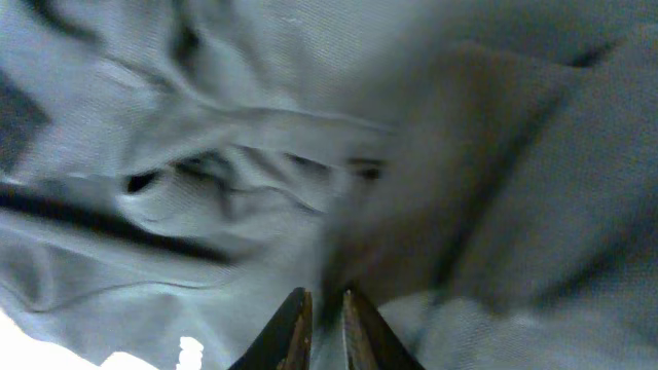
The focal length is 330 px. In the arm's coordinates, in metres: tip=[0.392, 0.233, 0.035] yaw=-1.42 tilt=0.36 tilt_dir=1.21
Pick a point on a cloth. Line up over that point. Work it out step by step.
Cloth: pixel (263, 148)
Going straight down, the gripper lands at: (345, 269)
Gap right in the image ≈ -0.029 m
Gap up in the image ≈ 0.041 m
Image right, in the arm's axes = (cos(yaw), sin(yaw)) = (cos(-1.42), sin(-1.42)) = (0.150, -0.989)
Image up, in the arm's axes = (-sin(yaw), cos(yaw)) = (0.989, 0.150)
Move = gap right × image right + gap up × image up = -0.029 × (0.150, -0.989) + 0.041 × (0.989, 0.150) = (0.036, 0.035) m
Goal = tip + move = (0.392, 0.233) + (0.036, 0.035) = (0.428, 0.268) m
Distance to move = √(0.036² + 0.035²) = 0.050 m
Lined up before moving (within 0.02 m)? 0.050 ≥ 0.02, so no
